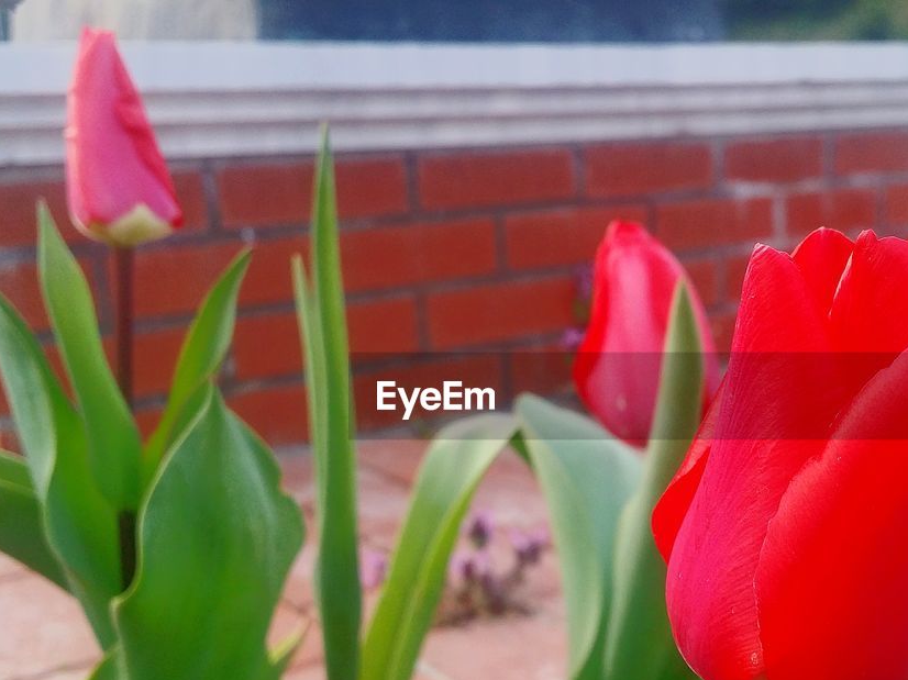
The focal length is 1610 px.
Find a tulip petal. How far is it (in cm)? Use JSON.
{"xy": [743, 475], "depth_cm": 21.1}
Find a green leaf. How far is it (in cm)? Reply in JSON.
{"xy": [332, 467], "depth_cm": 31.0}
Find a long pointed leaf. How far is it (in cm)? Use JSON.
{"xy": [640, 550], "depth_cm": 30.5}
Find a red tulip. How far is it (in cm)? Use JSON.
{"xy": [851, 469], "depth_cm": 20.1}
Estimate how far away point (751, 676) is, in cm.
21.7
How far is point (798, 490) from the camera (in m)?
0.205
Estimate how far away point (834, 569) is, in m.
0.205
